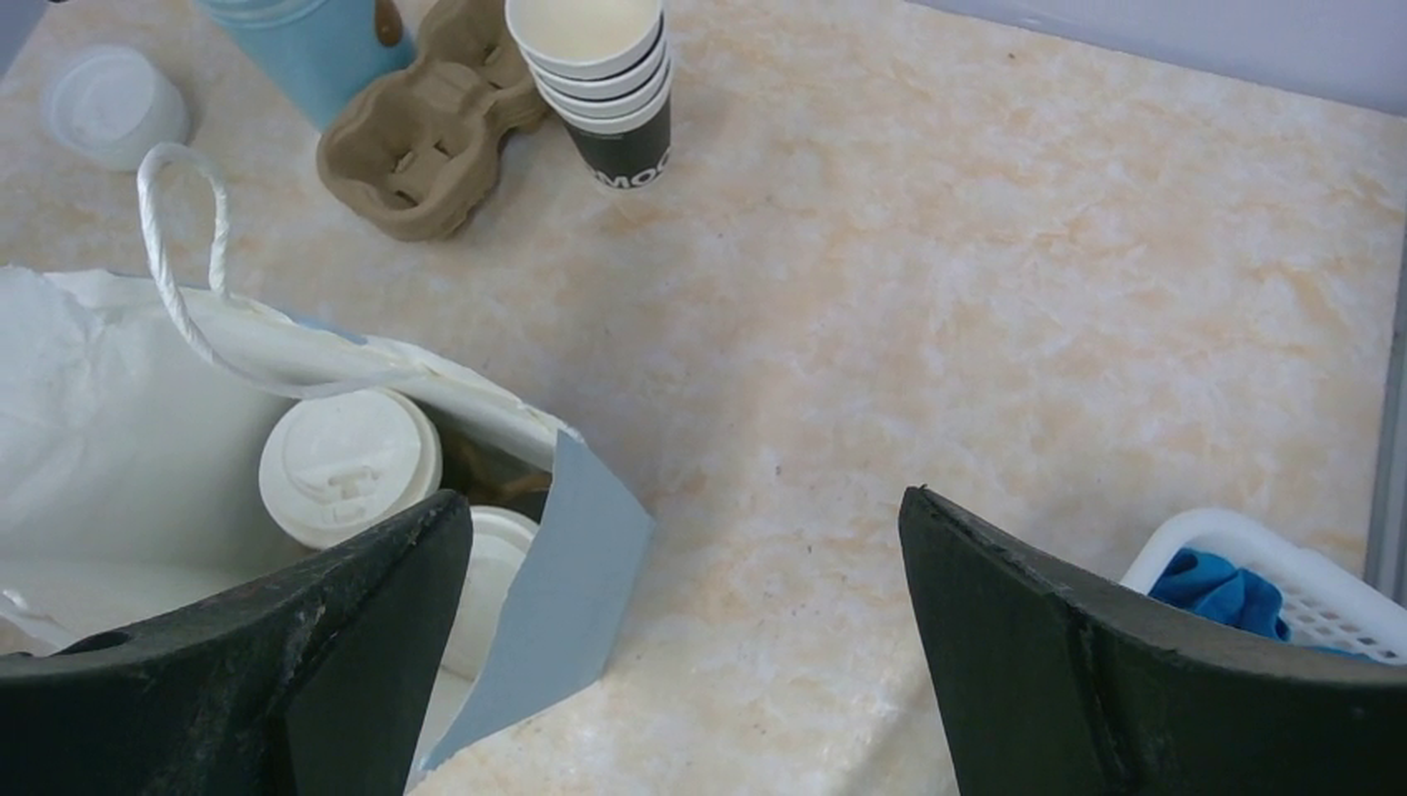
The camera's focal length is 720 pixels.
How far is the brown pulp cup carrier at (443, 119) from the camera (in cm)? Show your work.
Real span ≈ 10.0 cm
Edge pixels: (390, 73), (497, 165)
Apparent span = √((497 − 390)² + (165 − 73)²) = 141 px
Distance = focal length × real span ÷ apparent span = 720 × 10.0 ÷ 141 = 51.1 cm
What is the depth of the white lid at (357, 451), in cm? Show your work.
Real span ≈ 8.7 cm
Edge pixels: (265, 500), (425, 417)
Apparent span = √((425 − 265)² + (500 − 417)²) = 180 px
Distance = focal length × real span ÷ apparent span = 720 × 8.7 ÷ 180 = 34.8 cm
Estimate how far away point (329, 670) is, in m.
0.090
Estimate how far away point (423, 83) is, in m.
0.505
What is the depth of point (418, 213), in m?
0.476
